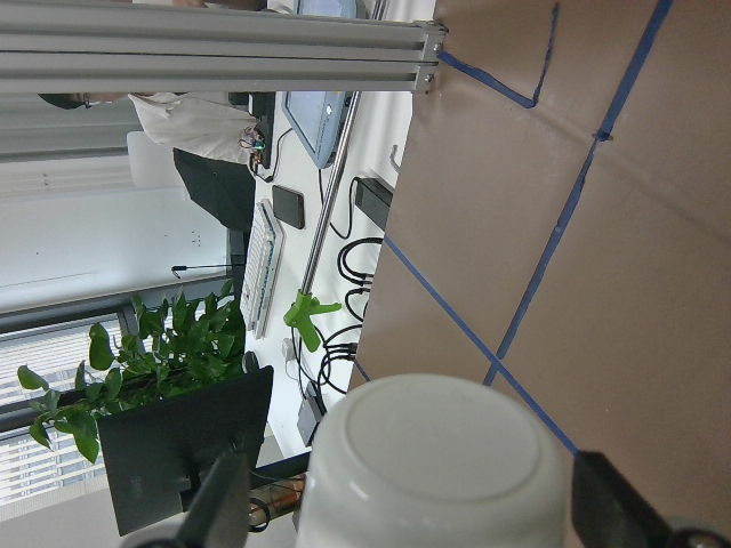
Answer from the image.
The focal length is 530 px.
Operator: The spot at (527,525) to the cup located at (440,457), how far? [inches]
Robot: 0.8 in
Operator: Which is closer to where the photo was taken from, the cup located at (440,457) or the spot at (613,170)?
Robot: the cup located at (440,457)
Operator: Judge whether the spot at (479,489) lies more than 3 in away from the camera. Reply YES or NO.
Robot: YES
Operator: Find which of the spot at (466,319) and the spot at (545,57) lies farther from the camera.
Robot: the spot at (466,319)
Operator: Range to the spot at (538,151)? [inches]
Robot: 18.1 in
